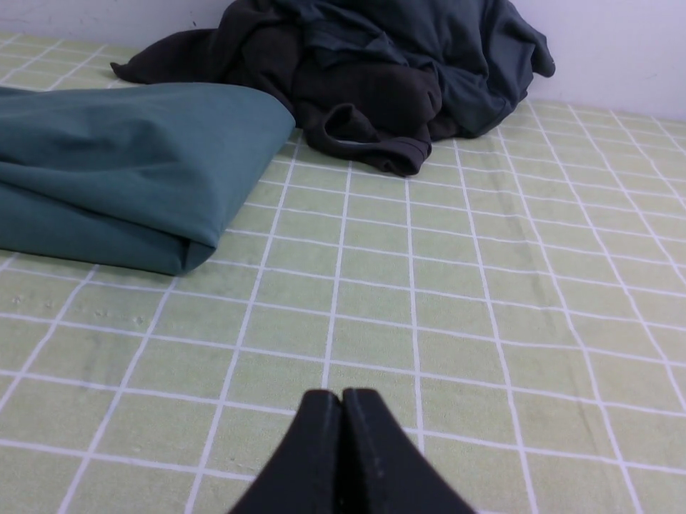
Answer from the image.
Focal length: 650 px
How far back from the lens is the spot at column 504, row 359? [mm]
Depth: 353 millimetres.
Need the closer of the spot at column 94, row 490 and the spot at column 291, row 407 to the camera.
Closer: the spot at column 94, row 490
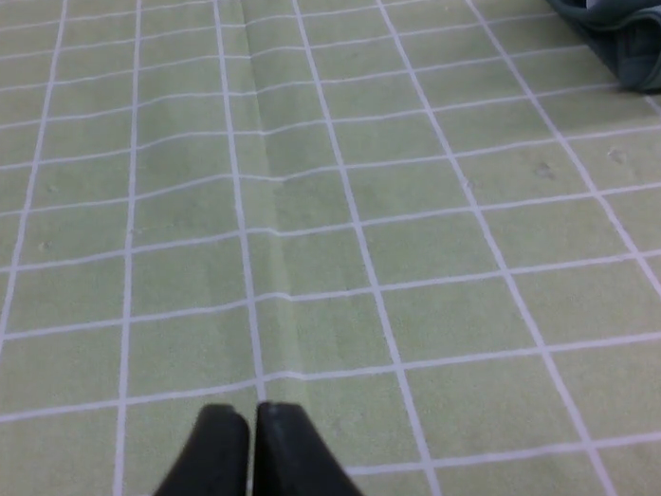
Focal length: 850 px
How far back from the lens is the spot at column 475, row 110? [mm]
Depth: 407 millimetres.
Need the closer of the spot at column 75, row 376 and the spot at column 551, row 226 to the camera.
Closer: the spot at column 75, row 376
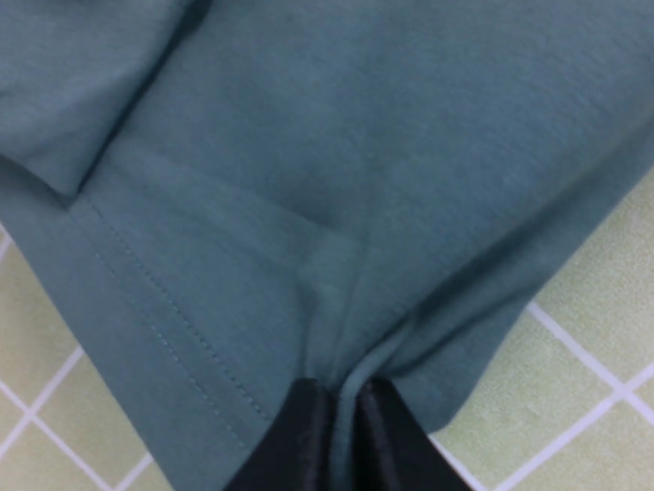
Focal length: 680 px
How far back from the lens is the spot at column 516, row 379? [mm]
Depth: 181 millimetres.
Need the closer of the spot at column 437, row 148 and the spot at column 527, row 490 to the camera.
Closer: the spot at column 437, row 148
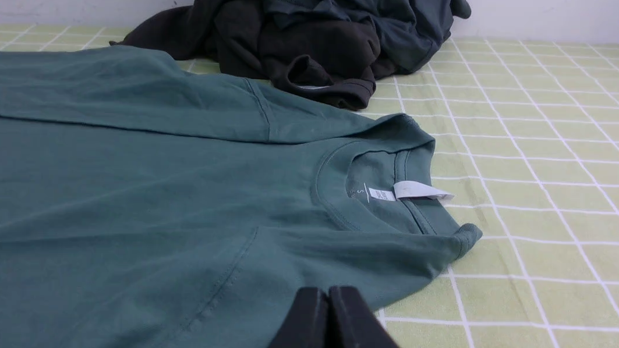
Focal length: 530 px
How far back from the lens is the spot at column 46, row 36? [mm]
Depth: 678 millimetres.
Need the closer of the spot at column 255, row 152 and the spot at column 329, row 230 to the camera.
Closer: the spot at column 329, row 230
